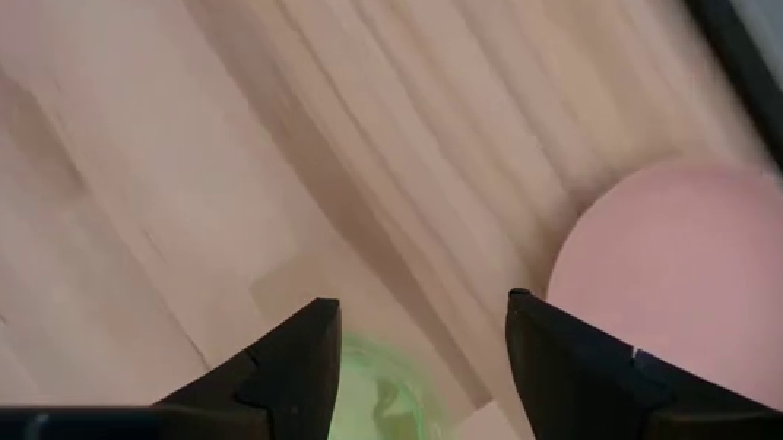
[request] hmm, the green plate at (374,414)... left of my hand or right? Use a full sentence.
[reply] Relative to the gripper, the green plate at (374,414) is on the left.
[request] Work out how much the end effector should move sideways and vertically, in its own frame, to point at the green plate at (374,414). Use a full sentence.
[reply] The sideways and vertical offset from the gripper's axis to the green plate at (374,414) is 2 centimeters to the left and 17 centimeters down.
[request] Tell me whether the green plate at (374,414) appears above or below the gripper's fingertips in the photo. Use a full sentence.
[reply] The green plate at (374,414) appears below the gripper's fingertips in the photo.
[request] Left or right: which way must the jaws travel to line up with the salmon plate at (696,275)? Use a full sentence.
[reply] Aligning the TCP with the salmon plate at (696,275) requires a shift to the right.
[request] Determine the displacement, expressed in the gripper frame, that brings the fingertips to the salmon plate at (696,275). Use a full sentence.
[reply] The hand-frame displacement from the fingertips to the salmon plate at (696,275) is 21 centimeters to the right, 10 centimeters down and 21 centimeters forward.
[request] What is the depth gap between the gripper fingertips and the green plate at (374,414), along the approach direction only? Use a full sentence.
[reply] Along the tool axis, the green plate at (374,414) sits beyond the tool tip by 15 centimeters.
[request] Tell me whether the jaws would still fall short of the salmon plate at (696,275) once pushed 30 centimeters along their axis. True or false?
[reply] false
